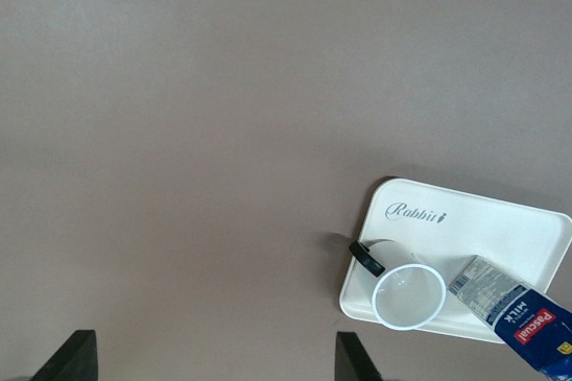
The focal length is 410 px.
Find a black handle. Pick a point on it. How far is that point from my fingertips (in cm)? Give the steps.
Where the fingertips would meet: at (215, 353), depth ≈ 16.4 cm
Black handle: at (359, 251), depth ≈ 52.3 cm
Ahead = object depth - fingertip depth = 52.3 - 16.4 = 35.9 cm
Right of the fingertips ≈ 16.3 cm
Down from the fingertips ≈ 0.3 cm
Straight-line distance = sqrt(ahead^2 + right^2 + down^2) = sqrt(35.9^2 + 16.3^2 + 0.3^2) = 39.4 cm
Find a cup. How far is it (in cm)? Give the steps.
Location: (410, 290)
Edges: (387, 240), (420, 326)
Size in pixels = sqrt((420 - 387)^2 + (326 - 240)^2) = 92 px
True size ≈ 11.8 cm
Distance from the camera = focal length * true size / size in pixels = 410 * 11.8 / 92 = 52.6 cm
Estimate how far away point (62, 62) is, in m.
0.491
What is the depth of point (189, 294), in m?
0.590
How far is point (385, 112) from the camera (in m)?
0.527
